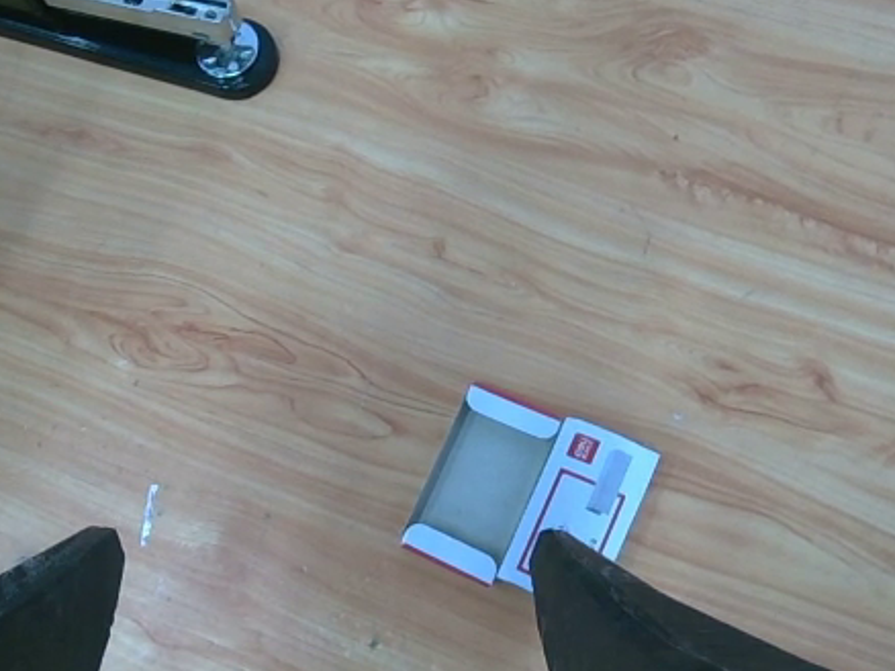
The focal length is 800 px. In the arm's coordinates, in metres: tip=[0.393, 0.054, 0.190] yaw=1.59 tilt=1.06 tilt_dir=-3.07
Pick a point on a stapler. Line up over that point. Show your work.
Stapler: pixel (156, 29)
Going straight down, the gripper lands at: (382, 576)
Gap right in the picture ~ -0.103 m
Gap up in the picture ~ 0.246 m
Picture right, in the arm's axes = (cos(yaw), sin(yaw)) = (cos(1.59), sin(1.59)) = (-0.019, 1.000)
Picture up, in the arm's axes = (-sin(yaw), cos(yaw)) = (-1.000, -0.019)
Move = gap right * picture right + gap up * picture up = -0.103 * (-0.019, 1.000) + 0.246 * (-1.000, -0.019) = (-0.244, -0.108) m
New position = tip + move = (0.393, 0.054) + (-0.244, -0.108) = (0.149, -0.054) m
Length of the move = sqrt((-0.244)**2 + (-0.108)**2) = 0.267 m
Lined up already (within 0.02 m)? 0.267 >= 0.02, so no
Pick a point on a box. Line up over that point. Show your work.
Box: pixel (520, 471)
Going straight down, the gripper lands at: (382, 576)
Gap right in the picture ~ 0.054 m
Gap up in the picture ~ 0.041 m
Picture right, in the arm's axes = (cos(yaw), sin(yaw)) = (cos(1.59), sin(1.59)) = (-0.019, 1.000)
Picture up, in the arm's axes = (-sin(yaw), cos(yaw)) = (-1.000, -0.019)
Move = gap right * picture right + gap up * picture up = 0.054 * (-0.019, 1.000) + 0.041 * (-1.000, -0.019) = (-0.042, 0.053) m
New position = tip + move = (0.393, 0.054) + (-0.042, 0.053) = (0.351, 0.107) m
Length of the move = sqrt((-0.042)**2 + 0.053**2) = 0.068 m
Lined up already (within 0.02 m)? 0.068 >= 0.02, so no
